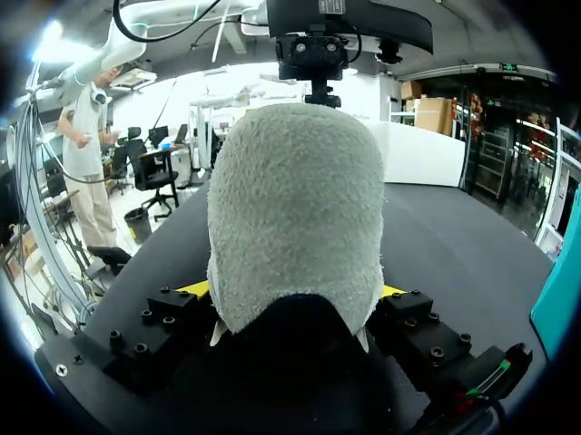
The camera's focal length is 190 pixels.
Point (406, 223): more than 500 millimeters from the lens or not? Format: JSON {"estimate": false}
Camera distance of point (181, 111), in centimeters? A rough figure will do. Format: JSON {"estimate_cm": 374}
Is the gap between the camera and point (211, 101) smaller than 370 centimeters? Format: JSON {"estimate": true}
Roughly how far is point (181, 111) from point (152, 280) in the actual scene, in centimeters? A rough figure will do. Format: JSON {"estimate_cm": 521}
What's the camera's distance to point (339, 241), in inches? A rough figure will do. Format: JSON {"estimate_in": 2}
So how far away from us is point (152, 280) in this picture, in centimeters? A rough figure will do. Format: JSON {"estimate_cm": 13}
